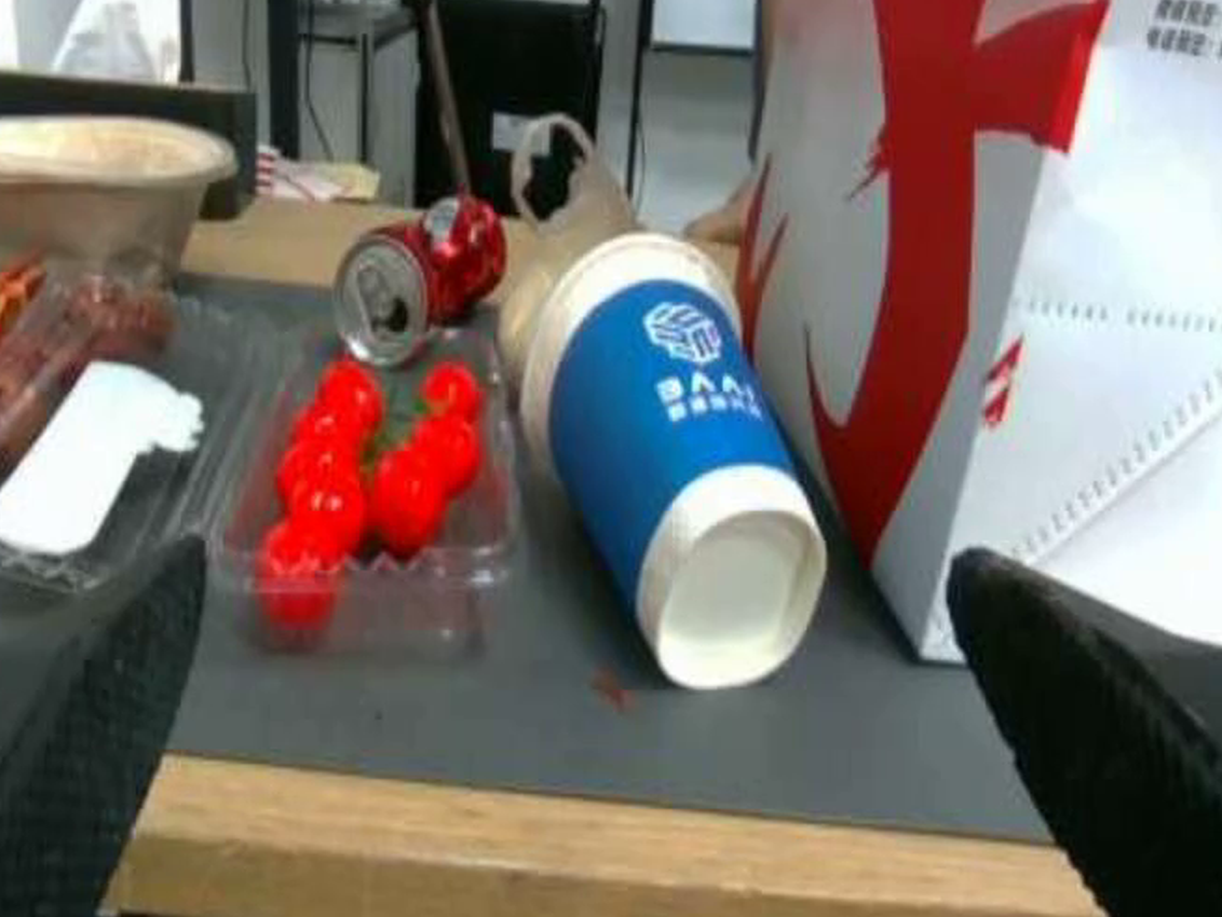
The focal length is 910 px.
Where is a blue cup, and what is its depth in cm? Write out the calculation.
Pixel: (680, 455)
Edges: (571, 504), (776, 425)
Apparent span = √((776 - 571)² + (504 - 425)²) = 220 px
Physical span ≈ 7.4 cm
Distance = focal length · physical span / apparent span = 910 · 7.4 / 220 = 30.6 cm
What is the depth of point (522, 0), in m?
2.579
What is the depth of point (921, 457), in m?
0.305
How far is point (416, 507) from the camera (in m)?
0.324
